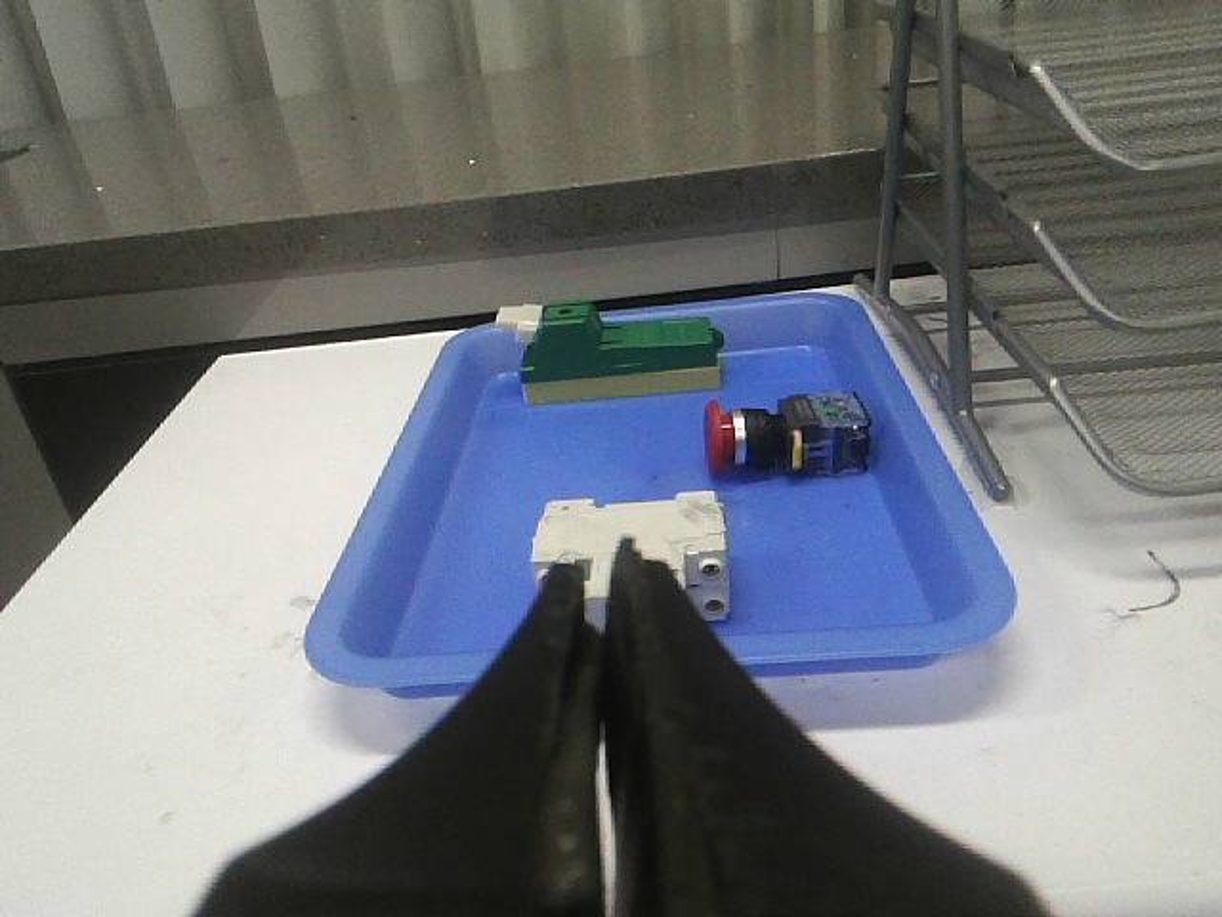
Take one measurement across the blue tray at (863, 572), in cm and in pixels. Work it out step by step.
Physical span ≈ 26.0 cm
Edges: (364, 509), (953, 473)
Span in the image = √((953 − 364)² + (509 − 473)²) = 590 px
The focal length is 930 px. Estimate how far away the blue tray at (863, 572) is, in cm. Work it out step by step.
Depth = focal length × physical span ÷ span in the image = 930 × 26.0 ÷ 590 = 41.0 cm
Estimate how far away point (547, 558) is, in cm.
36.6
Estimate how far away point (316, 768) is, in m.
0.336
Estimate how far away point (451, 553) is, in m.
0.436
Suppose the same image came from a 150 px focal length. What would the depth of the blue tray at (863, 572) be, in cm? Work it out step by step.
Depth = focal length × physical span ÷ span in the image = 150 × 26.0 ÷ 590 = 6.6 cm
